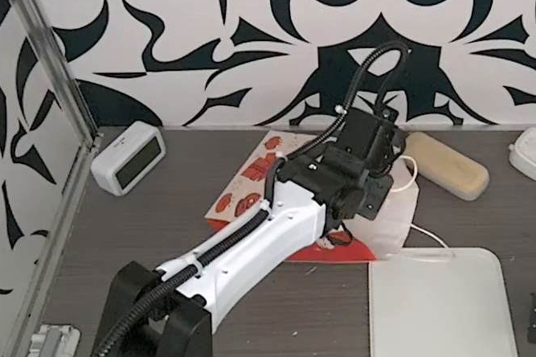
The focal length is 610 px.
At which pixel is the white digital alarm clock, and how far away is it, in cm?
(133, 155), 109.5 cm
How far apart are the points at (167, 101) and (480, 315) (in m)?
0.732
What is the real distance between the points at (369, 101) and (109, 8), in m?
0.510
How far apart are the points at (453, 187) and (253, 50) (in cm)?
45.1
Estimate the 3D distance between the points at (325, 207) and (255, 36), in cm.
59.7
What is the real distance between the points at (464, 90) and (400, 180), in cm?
44.6
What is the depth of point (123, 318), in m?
0.505
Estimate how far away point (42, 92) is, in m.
1.133
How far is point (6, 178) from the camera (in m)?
0.998
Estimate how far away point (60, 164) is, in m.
1.197
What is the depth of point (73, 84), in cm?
117.8
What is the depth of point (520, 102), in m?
1.240
